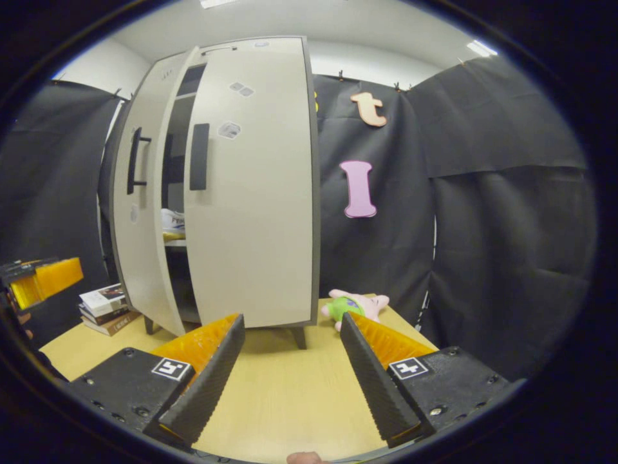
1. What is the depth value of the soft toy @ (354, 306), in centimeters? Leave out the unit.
63.6
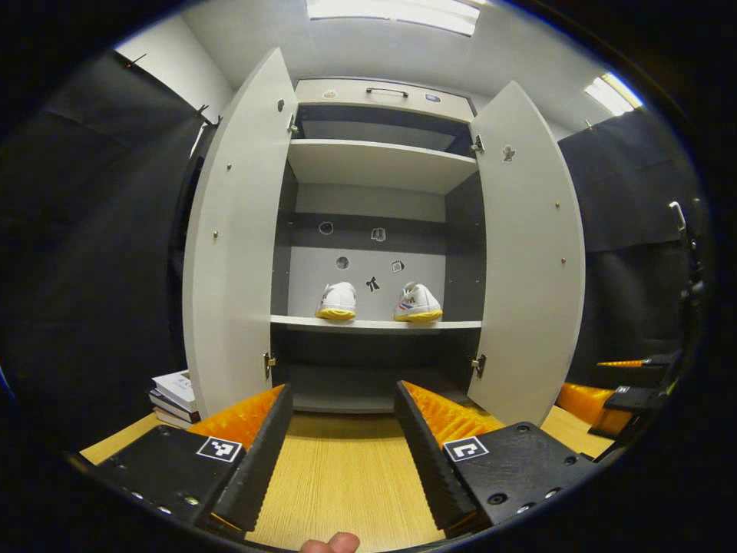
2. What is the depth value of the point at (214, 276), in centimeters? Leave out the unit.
23.0
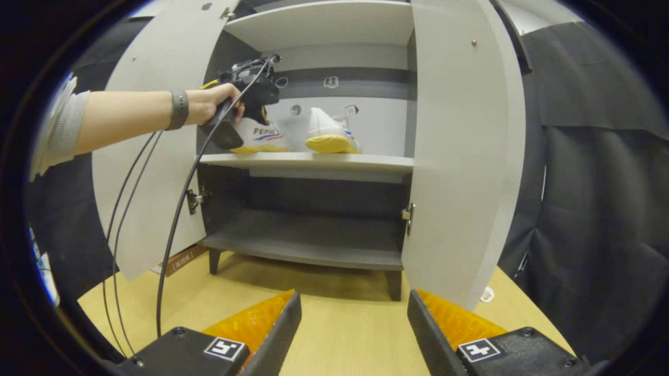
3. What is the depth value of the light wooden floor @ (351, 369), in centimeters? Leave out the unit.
25.4
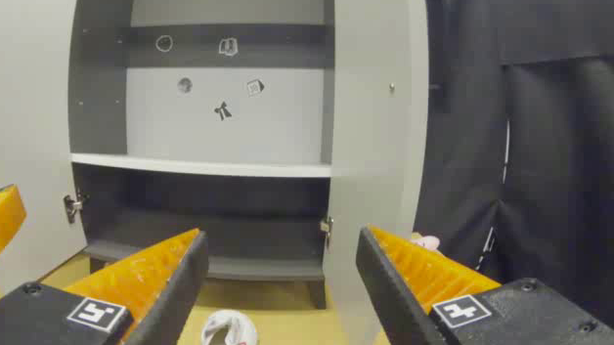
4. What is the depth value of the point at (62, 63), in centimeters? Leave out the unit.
38.5
